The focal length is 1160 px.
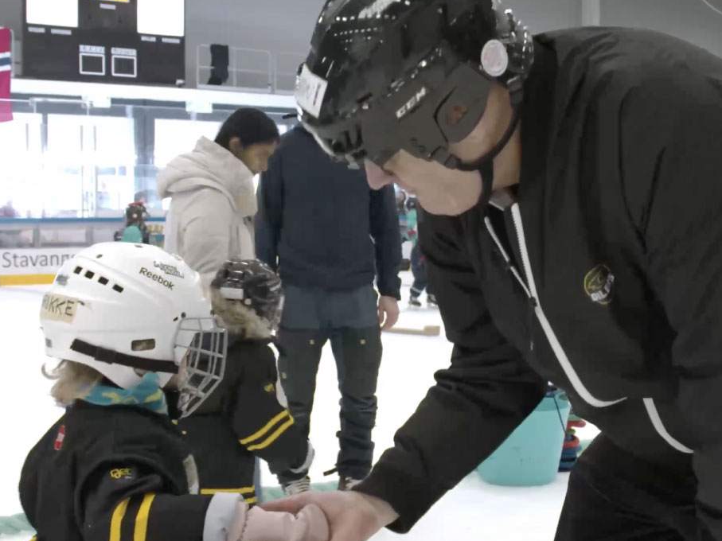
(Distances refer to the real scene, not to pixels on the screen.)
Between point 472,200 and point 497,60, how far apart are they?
6.4 inches

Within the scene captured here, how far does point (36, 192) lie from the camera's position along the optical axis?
673 inches

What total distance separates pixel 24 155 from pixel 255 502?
1491 centimetres

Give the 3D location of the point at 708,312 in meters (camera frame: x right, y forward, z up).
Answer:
(0.34, 1.12, -0.04)

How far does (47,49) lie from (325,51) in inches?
649

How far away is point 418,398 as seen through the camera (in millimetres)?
6910

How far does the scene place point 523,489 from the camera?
4672 millimetres

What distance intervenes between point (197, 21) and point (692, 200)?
793 inches

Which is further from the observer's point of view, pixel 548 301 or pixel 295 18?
pixel 295 18

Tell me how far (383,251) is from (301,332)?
0.53 meters

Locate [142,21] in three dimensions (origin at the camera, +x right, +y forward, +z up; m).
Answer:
(-3.21, 17.56, 3.67)

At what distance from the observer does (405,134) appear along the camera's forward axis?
4.12 ft

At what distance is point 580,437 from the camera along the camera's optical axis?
18.9 ft

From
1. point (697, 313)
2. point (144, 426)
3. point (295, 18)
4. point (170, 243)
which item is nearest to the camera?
point (697, 313)

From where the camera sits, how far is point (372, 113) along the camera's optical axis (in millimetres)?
1251

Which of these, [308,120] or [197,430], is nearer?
[308,120]

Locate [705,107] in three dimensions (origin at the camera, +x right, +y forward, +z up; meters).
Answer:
(0.34, 1.14, 0.16)

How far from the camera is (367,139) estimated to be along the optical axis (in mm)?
1272

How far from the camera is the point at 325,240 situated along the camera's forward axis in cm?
440

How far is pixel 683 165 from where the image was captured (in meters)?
1.13

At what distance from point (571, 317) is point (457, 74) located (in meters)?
0.30

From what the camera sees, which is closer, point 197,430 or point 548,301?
point 548,301

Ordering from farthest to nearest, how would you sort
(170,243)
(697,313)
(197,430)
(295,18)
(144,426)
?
(295,18) → (170,243) → (197,430) → (144,426) → (697,313)
